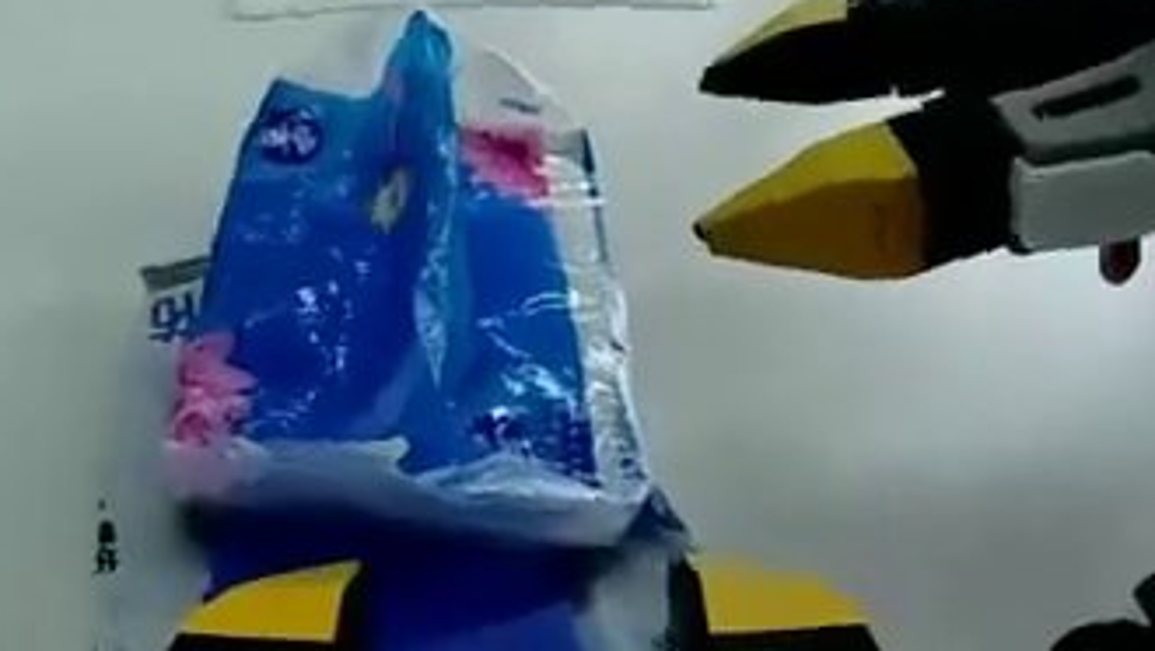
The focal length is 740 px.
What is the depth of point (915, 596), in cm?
16.1
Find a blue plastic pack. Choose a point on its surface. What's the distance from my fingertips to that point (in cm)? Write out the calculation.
Where the fingertips would meet: at (485, 540), depth ≈ 12.4 cm
Blue plastic pack: at (407, 355), depth ≈ 13.9 cm
Forward = object depth - fingertip depth = 13.9 - 12.4 = 1.5 cm
Right of the fingertips ≈ -1.5 cm
Down from the fingertips ≈ -3.1 cm
Total distance = √(forward² + right² + down²) = √(1.5² + (-1.5)² + (-3.1)²) = 3.8 cm
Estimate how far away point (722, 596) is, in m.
0.095
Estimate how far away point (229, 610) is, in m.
0.088
